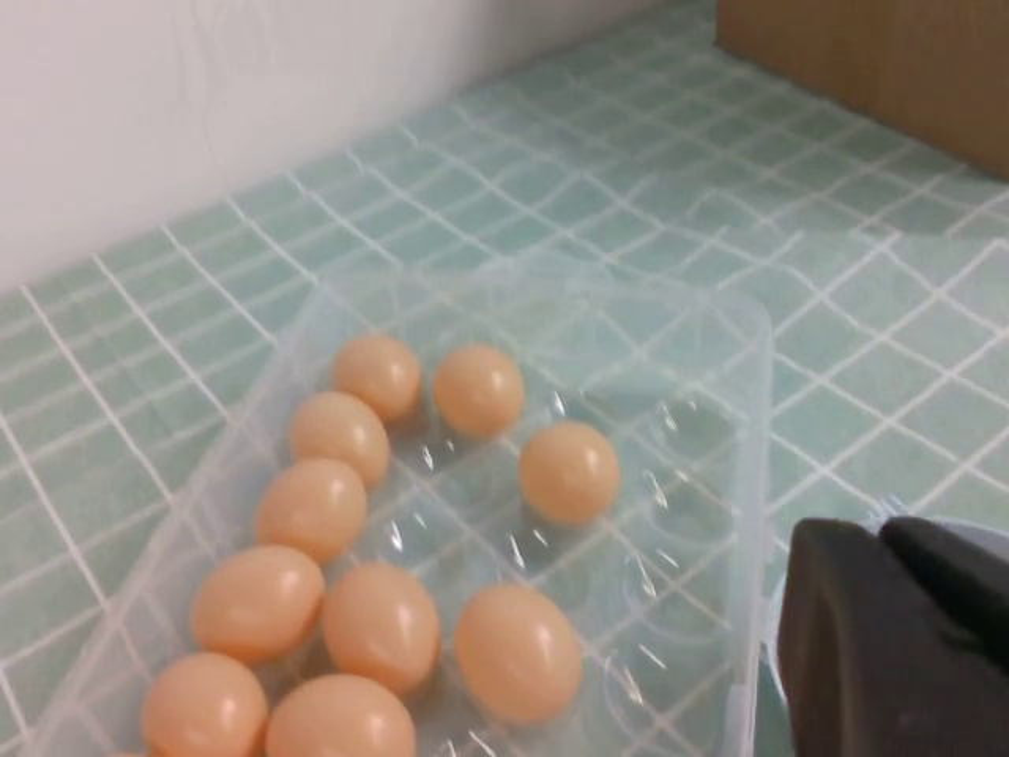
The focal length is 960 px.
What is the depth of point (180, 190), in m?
0.70
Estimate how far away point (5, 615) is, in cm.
43.5
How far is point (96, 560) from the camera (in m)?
0.46
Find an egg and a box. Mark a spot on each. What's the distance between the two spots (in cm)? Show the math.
Egg: pixel (257, 606), depth: about 36.6 cm
Box: pixel (916, 63), depth: about 64.3 cm
Gap in the image plane: about 47.3 cm
Depth gap = 64.3 - 36.6 = 27.7 cm
Distance = sqrt(gap in the image plane^2 + depth gap^2) = sqrt(47.3^2 + 27.7^2) = 54.8 cm
